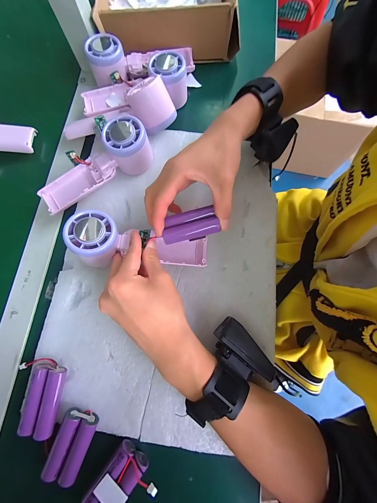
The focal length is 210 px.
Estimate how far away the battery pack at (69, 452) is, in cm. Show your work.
Edges: (90, 410), (59, 486)
Physical span ≈ 8.6 cm
Span in the image = √((90 - 59)² + (486 - 410)²) = 82 px
Distance = focal length × physical span / span in the image = 210 × 8.6 / 82 = 22.0 cm
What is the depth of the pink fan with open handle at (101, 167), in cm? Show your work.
Edges: (41, 198), (147, 133)
Physical span ≈ 16.8 cm
Span in the image = √((147 - 41)² + (198 - 133)²) = 124 px
Distance = focal length × physical span / span in the image = 210 × 16.8 / 124 = 28.5 cm
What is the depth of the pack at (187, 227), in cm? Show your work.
Edges: (162, 233), (217, 218)
Physical span ≈ 6.6 cm
Span in the image = √((217 - 162)² + (233 - 218)²) = 57 px
Distance = focal length × physical span / span in the image = 210 × 6.6 / 57 = 24.3 cm
